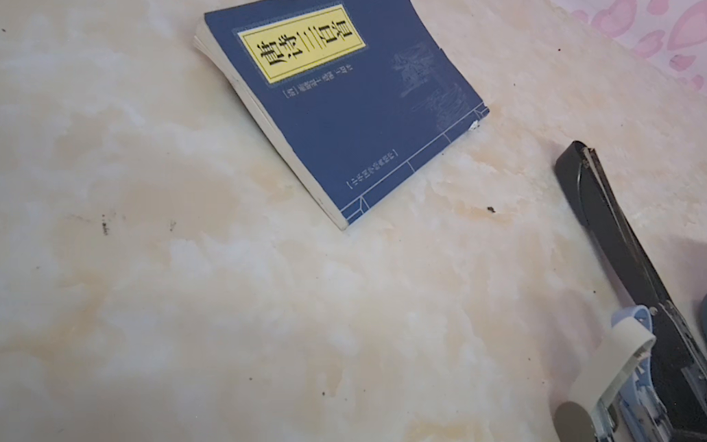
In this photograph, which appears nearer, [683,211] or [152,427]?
[152,427]

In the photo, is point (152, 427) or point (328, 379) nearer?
point (152, 427)

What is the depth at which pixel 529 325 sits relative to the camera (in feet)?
0.95

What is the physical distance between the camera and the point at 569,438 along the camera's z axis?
0.25 metres

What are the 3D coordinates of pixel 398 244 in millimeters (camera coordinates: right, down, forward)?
(28, 14, 279)

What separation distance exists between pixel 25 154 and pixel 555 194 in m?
0.35

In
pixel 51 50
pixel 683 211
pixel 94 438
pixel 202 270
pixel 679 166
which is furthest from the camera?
pixel 679 166

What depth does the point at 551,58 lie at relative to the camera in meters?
0.49

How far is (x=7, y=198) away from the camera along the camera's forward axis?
0.21 meters

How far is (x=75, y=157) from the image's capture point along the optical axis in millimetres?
229

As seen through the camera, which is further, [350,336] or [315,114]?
[315,114]

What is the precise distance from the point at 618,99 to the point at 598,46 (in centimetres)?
9.1

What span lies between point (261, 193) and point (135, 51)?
10.0 cm

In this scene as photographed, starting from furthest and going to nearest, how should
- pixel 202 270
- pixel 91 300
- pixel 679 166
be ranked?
pixel 679 166 → pixel 202 270 → pixel 91 300

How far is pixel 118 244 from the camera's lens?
8.54 inches

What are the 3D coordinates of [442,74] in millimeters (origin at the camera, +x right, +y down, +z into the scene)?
(72, -108, 366)

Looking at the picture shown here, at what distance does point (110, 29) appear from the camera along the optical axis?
0.27 m

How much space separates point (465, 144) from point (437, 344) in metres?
0.16

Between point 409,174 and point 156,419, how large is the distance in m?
0.19

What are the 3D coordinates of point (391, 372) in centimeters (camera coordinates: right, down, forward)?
(2.0, 7.4, 23.5)

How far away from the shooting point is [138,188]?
23.4cm

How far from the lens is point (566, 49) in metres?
0.52

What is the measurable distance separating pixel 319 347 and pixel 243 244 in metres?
0.06
